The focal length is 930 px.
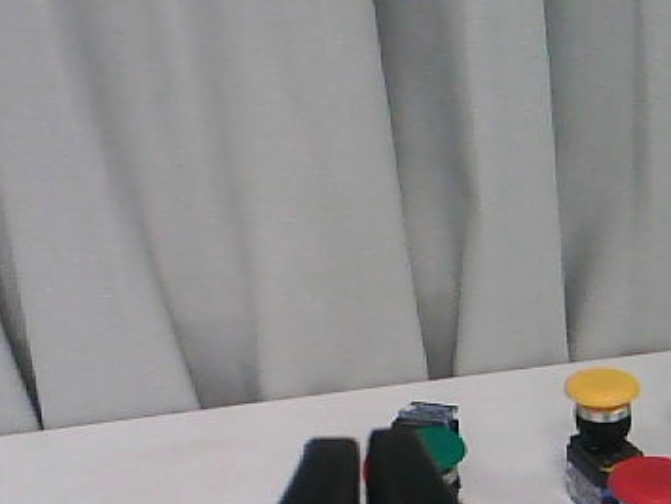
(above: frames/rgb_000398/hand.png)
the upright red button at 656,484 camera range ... 39.3 cm
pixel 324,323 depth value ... 67.1 cm
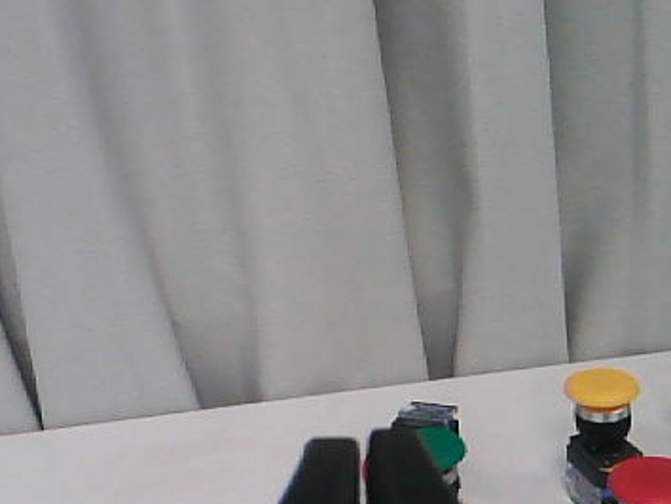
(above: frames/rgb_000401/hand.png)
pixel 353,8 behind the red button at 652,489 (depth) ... 19.7 cm
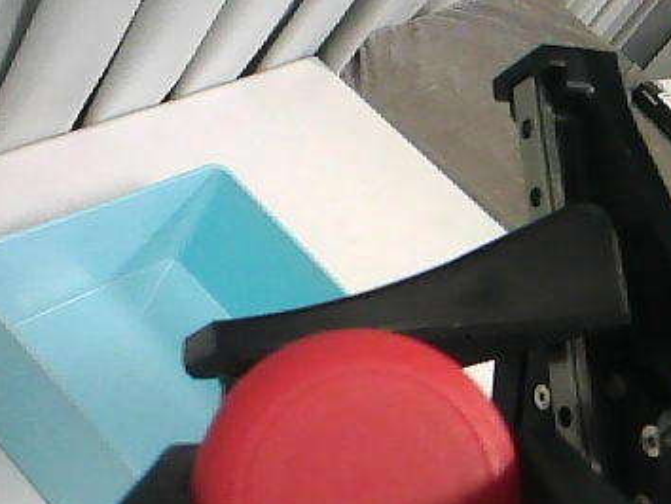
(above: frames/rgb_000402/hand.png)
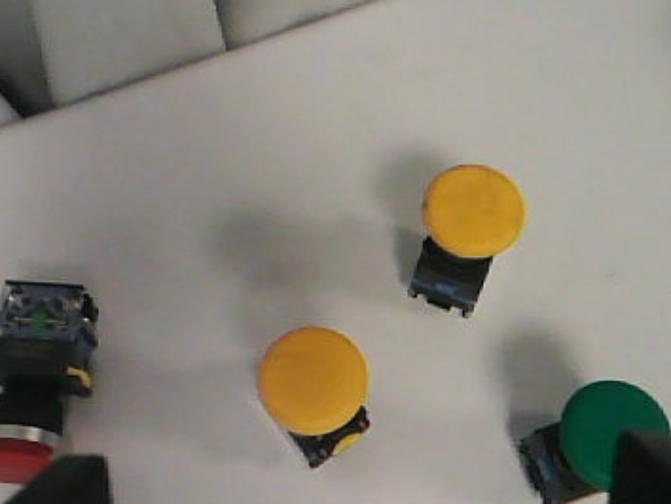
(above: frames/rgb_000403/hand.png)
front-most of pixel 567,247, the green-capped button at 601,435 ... the green-capped button at 601,435
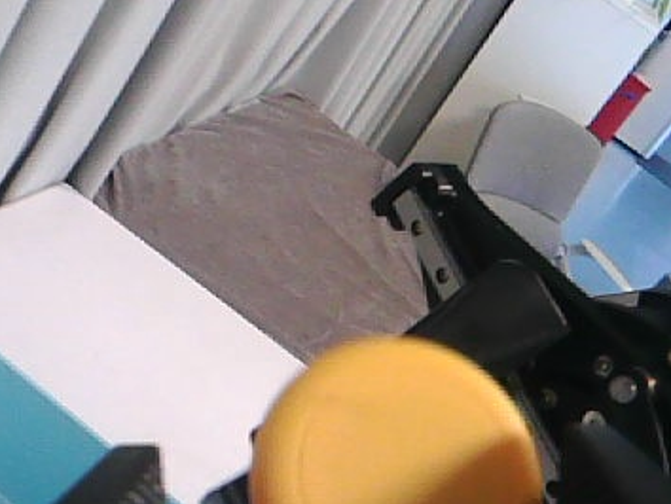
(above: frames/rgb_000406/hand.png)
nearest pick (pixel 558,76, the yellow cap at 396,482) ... the yellow cap at 396,482
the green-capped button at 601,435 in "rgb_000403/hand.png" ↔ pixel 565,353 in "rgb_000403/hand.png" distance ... 8.8 cm
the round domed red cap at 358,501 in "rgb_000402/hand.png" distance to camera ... 10.1 cm
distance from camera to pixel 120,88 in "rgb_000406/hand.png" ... 103.7 cm
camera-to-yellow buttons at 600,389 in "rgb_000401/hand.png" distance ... 47.8 cm
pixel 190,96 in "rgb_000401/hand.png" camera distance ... 62.3 cm
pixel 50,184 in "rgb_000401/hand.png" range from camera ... 61.8 cm
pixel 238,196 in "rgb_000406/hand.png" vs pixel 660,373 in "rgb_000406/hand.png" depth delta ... 108.9 cm
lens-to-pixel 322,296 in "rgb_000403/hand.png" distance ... 42.2 cm
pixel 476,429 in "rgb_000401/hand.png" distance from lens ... 60.8 cm
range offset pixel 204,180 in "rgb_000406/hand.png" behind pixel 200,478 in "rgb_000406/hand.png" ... 43.2 cm
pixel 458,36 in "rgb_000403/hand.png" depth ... 46.5 cm
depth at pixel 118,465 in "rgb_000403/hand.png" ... 39.8 cm
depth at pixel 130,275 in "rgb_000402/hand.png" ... 72.5 cm
